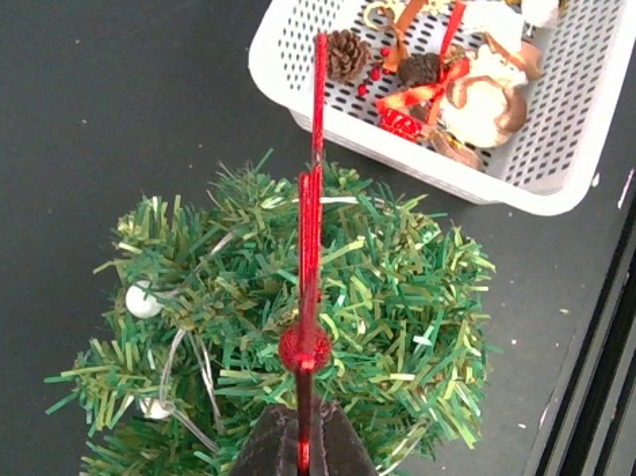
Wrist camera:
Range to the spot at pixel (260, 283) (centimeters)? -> The spot at pixel (260, 283) sits about 18.9 centimeters away.
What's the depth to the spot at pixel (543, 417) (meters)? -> Depth: 0.443 meters.
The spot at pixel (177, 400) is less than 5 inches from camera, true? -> no
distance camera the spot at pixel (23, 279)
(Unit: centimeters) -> Roughly 42.3 centimeters.
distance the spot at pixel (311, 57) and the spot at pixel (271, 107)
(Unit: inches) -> Roughly 2.3 inches in a straight line.
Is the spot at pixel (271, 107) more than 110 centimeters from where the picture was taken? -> no
